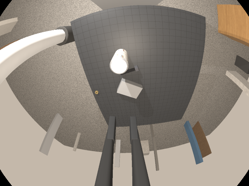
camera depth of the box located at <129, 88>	41.8 centimeters
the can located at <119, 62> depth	23.6 centimeters
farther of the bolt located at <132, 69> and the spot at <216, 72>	the spot at <216, 72>
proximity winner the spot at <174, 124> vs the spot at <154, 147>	the spot at <154, 147>
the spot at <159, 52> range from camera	33.4 centimeters
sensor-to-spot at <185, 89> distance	44.5 centimeters
